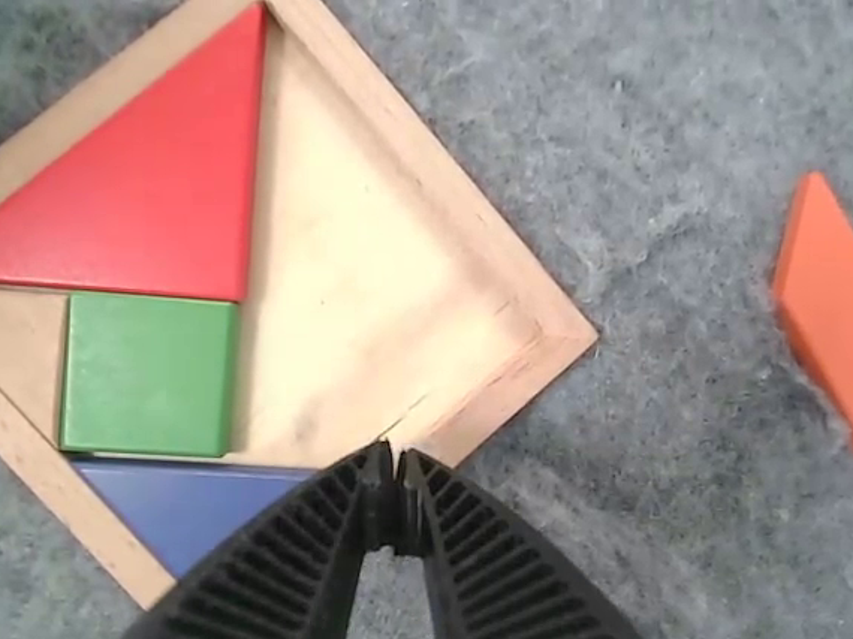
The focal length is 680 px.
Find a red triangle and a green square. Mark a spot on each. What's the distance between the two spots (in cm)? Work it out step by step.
Red triangle: pixel (147, 193), depth ~ 15.8 cm
Green square: pixel (150, 371), depth ~ 15.6 cm
Gap in the image plane ~ 4.1 cm
Depth gap = 15.8 - 15.6 = 0.2 cm
Straight-line distance = sqrt(gap in the image plane**2 + depth gap**2) = sqrt(4.1**2 + 0.2**2) = 4.1 cm
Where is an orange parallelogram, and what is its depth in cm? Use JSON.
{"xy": [838, 329], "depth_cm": 17.5}
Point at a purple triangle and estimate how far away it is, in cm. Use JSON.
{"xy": [205, 508], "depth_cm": 15.9}
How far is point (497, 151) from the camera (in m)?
0.173
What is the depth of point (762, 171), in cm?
17.9
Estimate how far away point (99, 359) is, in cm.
15.5
